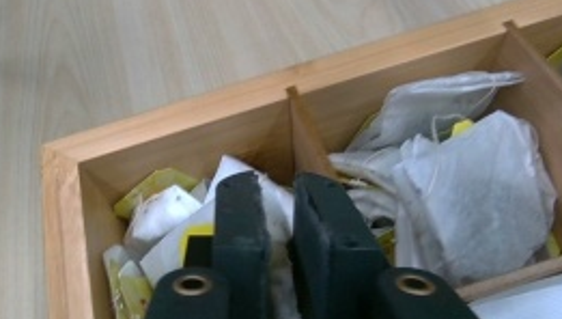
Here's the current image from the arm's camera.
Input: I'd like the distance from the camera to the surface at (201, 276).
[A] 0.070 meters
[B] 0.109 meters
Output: [A] 0.070 meters
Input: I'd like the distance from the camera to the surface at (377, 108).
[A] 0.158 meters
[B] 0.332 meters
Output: [A] 0.158 meters
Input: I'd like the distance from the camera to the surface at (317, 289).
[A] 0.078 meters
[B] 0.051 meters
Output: [A] 0.078 meters
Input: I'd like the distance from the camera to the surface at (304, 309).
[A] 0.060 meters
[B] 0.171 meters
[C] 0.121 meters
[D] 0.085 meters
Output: [D] 0.085 meters
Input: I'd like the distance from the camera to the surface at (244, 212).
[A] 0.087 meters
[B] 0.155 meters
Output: [A] 0.087 meters
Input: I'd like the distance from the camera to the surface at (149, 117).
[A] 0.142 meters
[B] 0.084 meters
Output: [A] 0.142 meters
